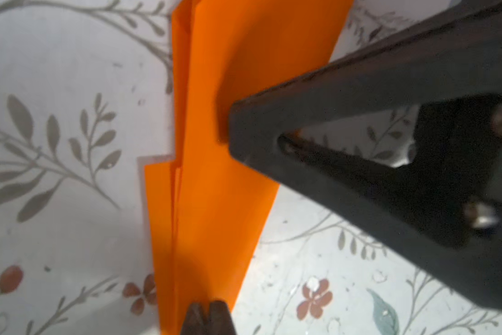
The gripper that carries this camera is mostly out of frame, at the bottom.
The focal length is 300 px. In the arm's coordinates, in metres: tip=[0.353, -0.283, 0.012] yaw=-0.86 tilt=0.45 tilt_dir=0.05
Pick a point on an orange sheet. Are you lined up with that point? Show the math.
Orange sheet: at (267, 3)
Spot straight below the gripper: (197, 297)
Offset right in the image ≈ 0.024 m
Offset up in the image ≈ 0.093 m
Image right, in the arm's axes = (cos(yaw), sin(yaw)) = (cos(-0.86), sin(-0.86)) = (0.652, -0.758)
Image up, in the arm's axes = (-sin(yaw), cos(yaw)) = (0.758, 0.652)
Move = offset right × image right + offset up × image up = 0.024 × (0.652, -0.758) + 0.093 × (0.758, 0.652) = (0.086, 0.042) m
New position = tip + move = (0.353, -0.283) + (0.086, 0.042) = (0.439, -0.241) m
Length of the move = √(0.086² + 0.042²) = 0.096 m
Lined up (within 0.02 m)? 0.096 ≥ 0.02, so no
